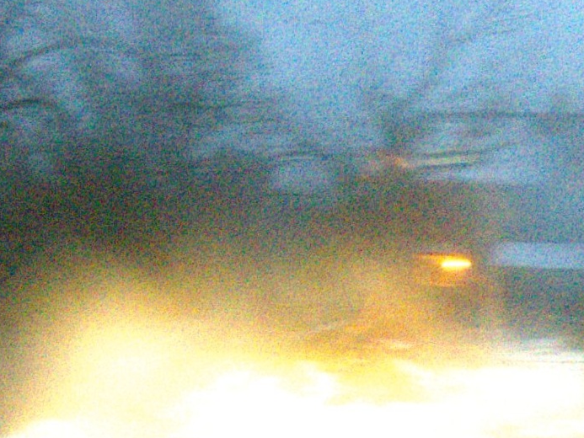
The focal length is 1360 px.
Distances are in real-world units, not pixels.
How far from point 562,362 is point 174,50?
11.2 m

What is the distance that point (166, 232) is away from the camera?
27.1 metres

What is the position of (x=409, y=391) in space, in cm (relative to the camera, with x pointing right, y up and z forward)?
(140, -196, 1620)

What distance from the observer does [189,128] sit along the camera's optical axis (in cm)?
2559

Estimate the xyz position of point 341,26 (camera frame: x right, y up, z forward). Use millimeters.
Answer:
(857, 3209, 24140)

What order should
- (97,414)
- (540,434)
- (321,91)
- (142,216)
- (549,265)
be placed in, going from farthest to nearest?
(549,265)
(142,216)
(321,91)
(97,414)
(540,434)

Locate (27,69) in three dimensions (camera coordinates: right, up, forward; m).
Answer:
(-5.42, 2.92, 27.83)

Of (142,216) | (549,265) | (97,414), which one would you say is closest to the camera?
(97,414)

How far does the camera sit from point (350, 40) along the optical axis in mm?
24023

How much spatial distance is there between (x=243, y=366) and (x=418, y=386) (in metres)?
2.10

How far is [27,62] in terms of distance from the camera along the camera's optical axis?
2778cm

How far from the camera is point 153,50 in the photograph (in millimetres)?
26383

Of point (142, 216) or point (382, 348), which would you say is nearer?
point (382, 348)

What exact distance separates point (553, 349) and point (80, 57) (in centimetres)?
1146

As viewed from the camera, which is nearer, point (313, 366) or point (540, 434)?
point (540, 434)

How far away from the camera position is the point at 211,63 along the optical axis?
96.8 ft

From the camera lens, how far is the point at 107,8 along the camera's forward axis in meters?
27.8

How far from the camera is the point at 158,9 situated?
31380 millimetres

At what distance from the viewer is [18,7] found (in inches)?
1125

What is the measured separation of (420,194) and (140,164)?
15706 millimetres

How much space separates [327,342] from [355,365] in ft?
1.99

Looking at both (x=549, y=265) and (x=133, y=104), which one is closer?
(x=133, y=104)

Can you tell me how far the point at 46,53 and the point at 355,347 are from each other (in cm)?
1349
